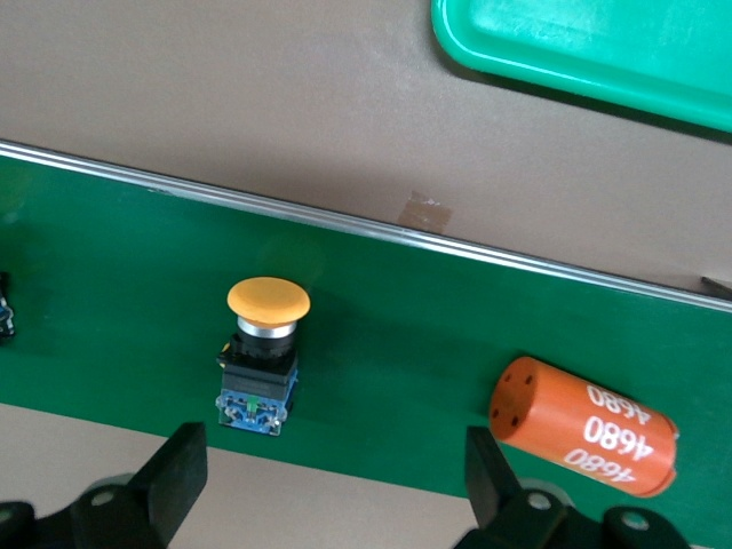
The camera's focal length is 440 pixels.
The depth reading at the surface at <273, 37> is 25.3 centimeters.
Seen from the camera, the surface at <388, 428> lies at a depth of 25.1 centimeters.
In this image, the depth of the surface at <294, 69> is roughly 25.8 centimeters.
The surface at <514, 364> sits 23.4 centimeters from the camera.
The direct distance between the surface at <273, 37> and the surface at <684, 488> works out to 35.6 centimeters.
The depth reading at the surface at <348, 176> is 27.7 centimeters.
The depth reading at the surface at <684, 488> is 25.8 centimeters.
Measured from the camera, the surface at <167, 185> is 21.8 centimeters away.
